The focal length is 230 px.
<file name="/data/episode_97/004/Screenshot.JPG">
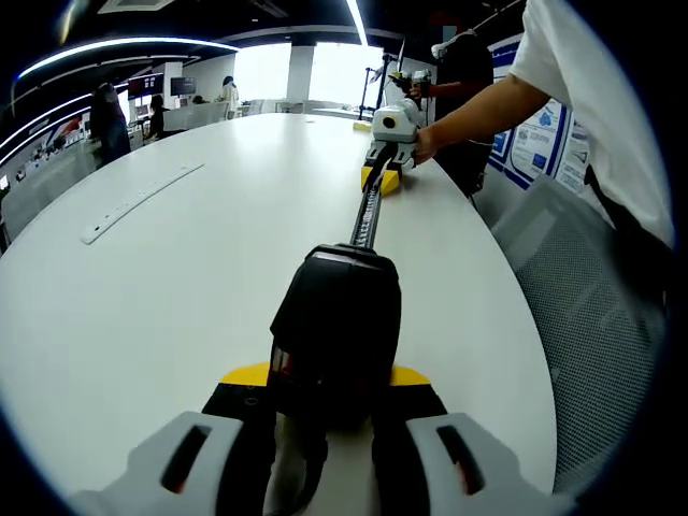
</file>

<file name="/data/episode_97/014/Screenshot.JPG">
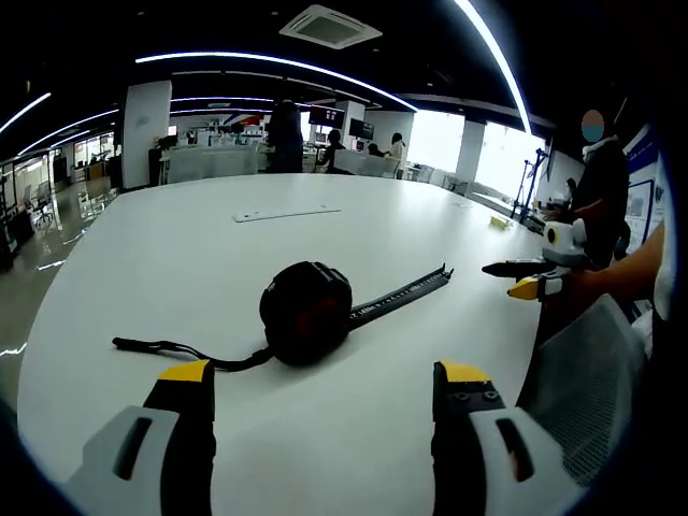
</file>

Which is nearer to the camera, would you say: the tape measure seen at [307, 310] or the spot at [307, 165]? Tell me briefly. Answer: The closer one is the tape measure seen at [307, 310].
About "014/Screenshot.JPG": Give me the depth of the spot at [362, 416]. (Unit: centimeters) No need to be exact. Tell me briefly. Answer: Depth: 16 cm.
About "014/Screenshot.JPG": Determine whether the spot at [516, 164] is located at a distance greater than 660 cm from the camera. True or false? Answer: false
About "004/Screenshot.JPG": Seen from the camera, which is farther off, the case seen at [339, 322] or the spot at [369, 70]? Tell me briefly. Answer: The spot at [369, 70] is further.
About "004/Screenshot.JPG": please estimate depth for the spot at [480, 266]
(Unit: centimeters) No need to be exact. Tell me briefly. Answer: The spot at [480, 266] sits about 24 cm away.
